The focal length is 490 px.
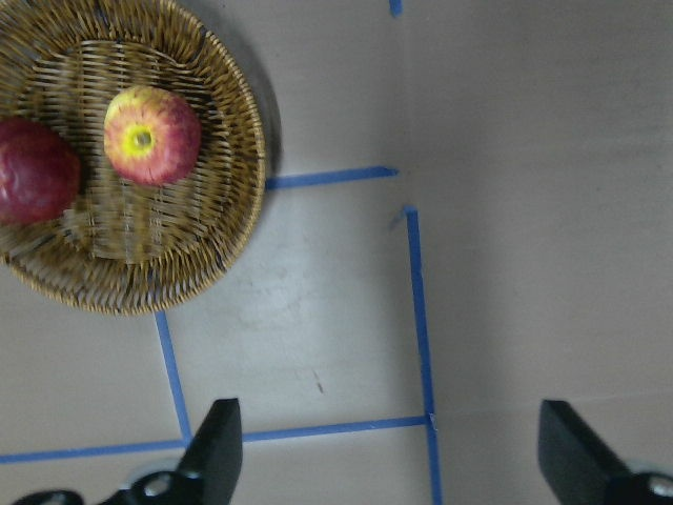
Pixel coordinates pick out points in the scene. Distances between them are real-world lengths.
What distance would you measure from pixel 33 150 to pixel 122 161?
0.07 metres

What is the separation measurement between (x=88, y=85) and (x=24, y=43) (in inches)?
2.11

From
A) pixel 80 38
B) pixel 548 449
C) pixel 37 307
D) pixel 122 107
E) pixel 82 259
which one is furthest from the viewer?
pixel 37 307

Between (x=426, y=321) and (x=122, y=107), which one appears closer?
(x=122, y=107)

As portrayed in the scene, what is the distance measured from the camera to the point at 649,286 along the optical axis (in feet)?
1.44

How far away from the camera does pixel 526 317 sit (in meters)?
0.45

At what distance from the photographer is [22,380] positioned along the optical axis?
469 millimetres

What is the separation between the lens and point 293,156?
1.351ft

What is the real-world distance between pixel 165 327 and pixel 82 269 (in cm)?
8.7

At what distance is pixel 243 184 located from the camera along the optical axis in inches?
15.58

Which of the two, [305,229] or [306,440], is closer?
[305,229]

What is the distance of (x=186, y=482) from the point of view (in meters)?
0.10

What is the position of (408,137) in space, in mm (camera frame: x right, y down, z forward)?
(52, -95, 407)

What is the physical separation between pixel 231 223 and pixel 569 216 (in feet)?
0.94

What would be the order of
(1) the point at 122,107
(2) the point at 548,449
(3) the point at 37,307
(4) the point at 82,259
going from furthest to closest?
(3) the point at 37,307
(4) the point at 82,259
(1) the point at 122,107
(2) the point at 548,449

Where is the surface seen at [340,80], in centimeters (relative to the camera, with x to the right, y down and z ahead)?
(-0.4, -13.8, 39.6)

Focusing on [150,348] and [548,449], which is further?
[150,348]

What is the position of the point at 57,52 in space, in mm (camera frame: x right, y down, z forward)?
(-226, -157, 383)

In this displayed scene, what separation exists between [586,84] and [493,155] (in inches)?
3.54

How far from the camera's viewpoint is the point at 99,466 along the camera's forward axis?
49.4cm

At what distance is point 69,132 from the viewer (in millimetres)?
400

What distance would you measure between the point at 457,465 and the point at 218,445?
43.5 cm

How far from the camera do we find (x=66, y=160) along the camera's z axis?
37.8 centimetres
